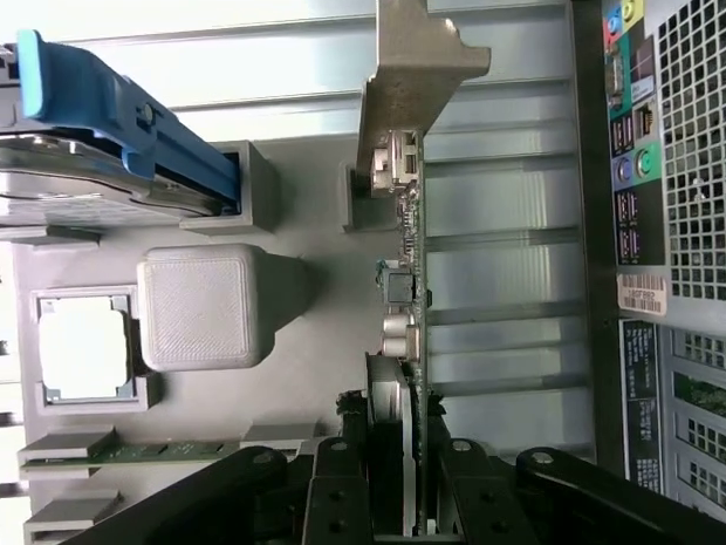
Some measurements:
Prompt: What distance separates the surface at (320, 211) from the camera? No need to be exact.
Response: approx. 24 centimeters

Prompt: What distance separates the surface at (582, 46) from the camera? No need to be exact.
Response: approx. 23 centimeters

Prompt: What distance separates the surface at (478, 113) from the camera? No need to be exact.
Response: approx. 24 centimeters

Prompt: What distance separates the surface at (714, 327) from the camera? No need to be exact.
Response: approx. 17 centimeters

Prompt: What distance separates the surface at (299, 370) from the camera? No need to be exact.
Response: approx. 25 centimeters

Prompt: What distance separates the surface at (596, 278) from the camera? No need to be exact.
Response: approx. 23 centimeters

